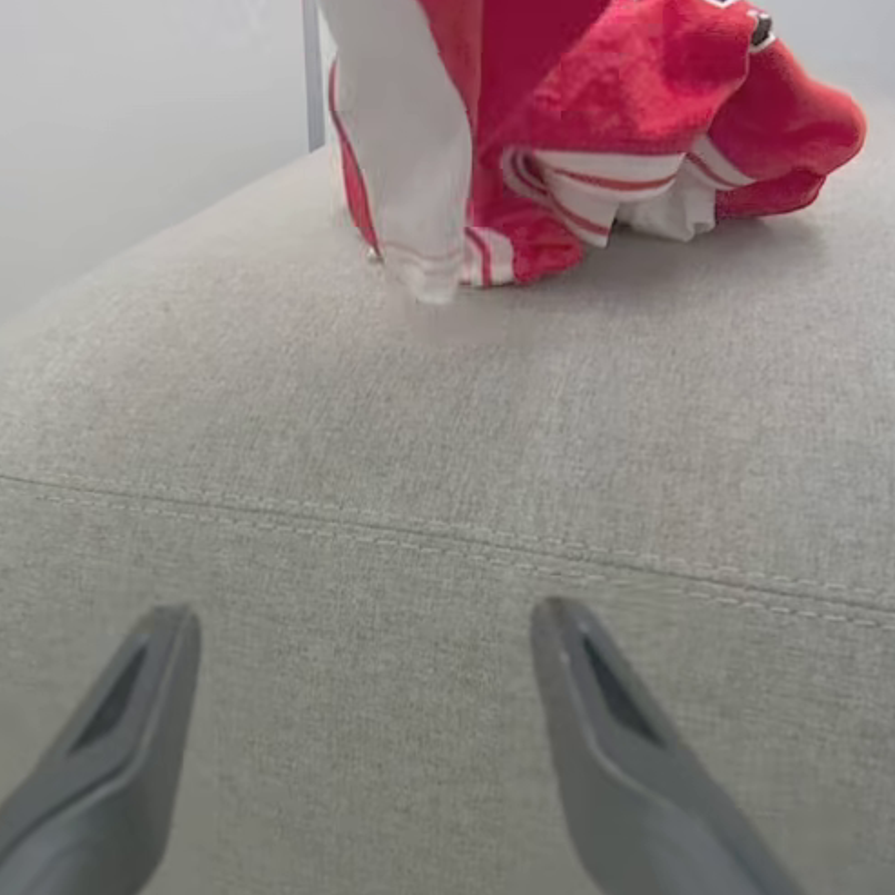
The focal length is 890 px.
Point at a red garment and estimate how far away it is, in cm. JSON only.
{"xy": [649, 120], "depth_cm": 29.5}
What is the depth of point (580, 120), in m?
0.299
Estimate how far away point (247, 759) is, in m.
0.293
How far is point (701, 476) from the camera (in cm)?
25.7
